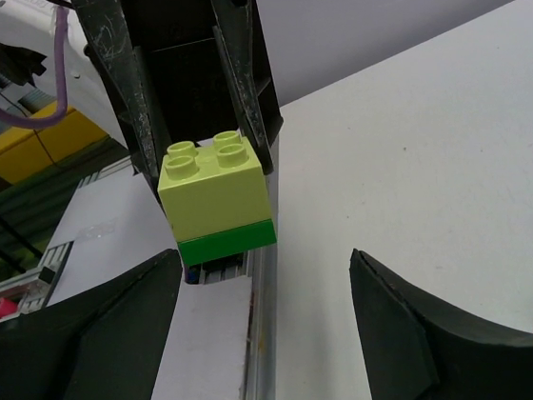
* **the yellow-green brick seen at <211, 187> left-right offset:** Left: 14 millimetres.
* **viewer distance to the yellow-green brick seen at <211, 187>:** 111 millimetres.
